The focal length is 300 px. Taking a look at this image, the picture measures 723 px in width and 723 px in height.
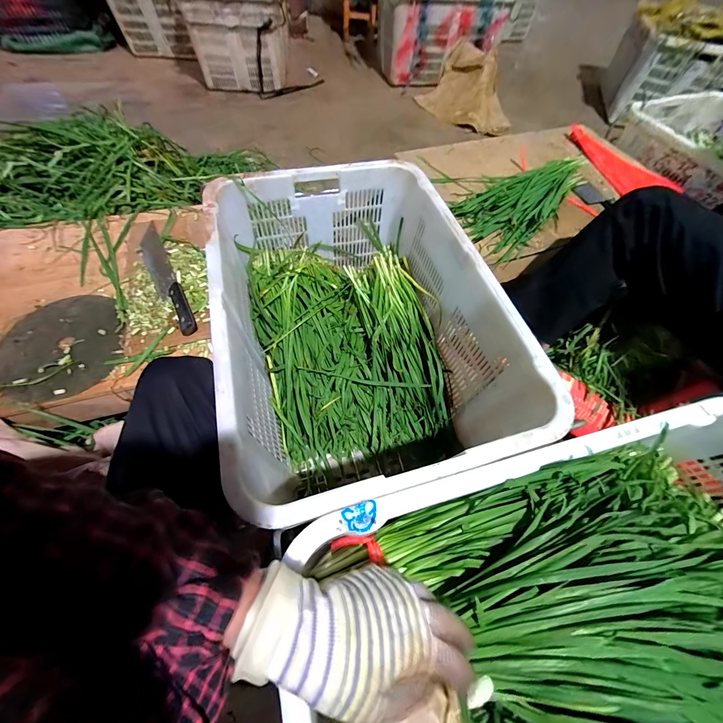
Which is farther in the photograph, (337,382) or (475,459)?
(337,382)

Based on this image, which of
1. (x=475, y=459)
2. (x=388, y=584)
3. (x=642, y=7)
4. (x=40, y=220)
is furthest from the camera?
(x=642, y=7)

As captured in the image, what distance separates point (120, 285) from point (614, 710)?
2.905 feet

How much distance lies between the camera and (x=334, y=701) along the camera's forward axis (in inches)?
7.71

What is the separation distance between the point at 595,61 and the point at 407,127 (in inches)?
44.74

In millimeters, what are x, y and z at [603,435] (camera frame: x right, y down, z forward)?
(304, 93, 384)

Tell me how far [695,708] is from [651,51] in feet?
6.53

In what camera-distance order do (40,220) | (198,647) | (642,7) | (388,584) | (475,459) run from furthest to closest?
1. (642,7)
2. (40,220)
3. (475,459)
4. (388,584)
5. (198,647)

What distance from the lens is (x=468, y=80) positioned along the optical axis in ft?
4.57

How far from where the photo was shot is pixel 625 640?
0.29 meters

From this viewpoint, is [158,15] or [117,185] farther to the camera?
[158,15]

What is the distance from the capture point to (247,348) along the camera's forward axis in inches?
22.37

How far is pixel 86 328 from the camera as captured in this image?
52.9 cm

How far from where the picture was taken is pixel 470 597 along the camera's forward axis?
31.5 cm

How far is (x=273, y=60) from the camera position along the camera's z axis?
4.355 ft

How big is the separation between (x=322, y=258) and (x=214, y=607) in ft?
2.44

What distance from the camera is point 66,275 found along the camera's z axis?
59.0 centimetres

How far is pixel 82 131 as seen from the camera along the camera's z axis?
71.3cm

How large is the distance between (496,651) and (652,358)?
2.247 feet

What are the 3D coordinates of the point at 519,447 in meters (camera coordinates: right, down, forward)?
(0.197, 0.108, 0.381)

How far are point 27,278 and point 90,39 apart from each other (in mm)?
1685

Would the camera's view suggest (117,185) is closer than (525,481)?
No

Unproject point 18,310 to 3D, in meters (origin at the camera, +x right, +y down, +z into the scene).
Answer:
(-0.610, -0.091, 0.542)
